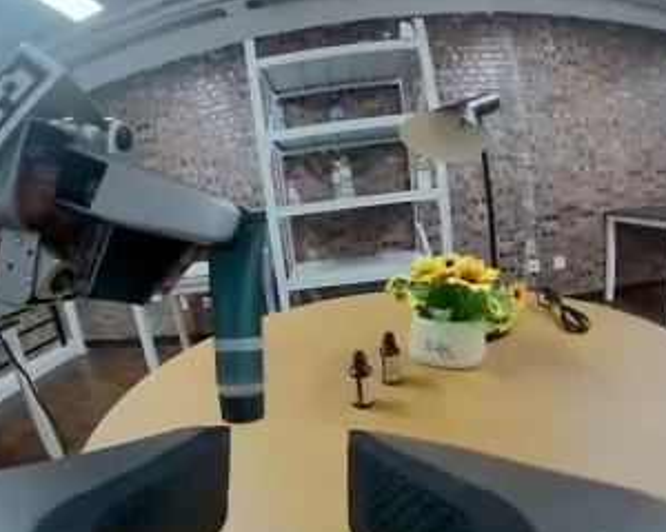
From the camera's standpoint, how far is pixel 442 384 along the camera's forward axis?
481 millimetres

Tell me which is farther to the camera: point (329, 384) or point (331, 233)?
point (331, 233)

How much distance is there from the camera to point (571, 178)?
235.7 cm

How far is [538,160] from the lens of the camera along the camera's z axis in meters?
2.351

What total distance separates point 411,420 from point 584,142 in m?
2.946

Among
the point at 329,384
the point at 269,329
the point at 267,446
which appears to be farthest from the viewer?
the point at 269,329

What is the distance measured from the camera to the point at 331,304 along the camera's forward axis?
93.5 cm

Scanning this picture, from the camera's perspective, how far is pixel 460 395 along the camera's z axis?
0.448 m

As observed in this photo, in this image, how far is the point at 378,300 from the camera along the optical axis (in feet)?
3.036

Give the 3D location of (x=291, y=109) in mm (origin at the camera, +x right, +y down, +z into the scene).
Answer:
(-292, -1177, 2357)

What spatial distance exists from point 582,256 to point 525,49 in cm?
169.8

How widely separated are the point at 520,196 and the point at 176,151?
2730mm

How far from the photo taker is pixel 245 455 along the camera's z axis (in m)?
0.369

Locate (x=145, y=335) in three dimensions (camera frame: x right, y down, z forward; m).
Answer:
(-1.188, 0.451, 1.908)

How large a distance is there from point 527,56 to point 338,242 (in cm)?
211.5

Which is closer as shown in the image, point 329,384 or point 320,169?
point 329,384

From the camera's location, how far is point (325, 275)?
2034 millimetres

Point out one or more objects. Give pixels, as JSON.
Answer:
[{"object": "dark teal bottle", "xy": [238, 318]}]
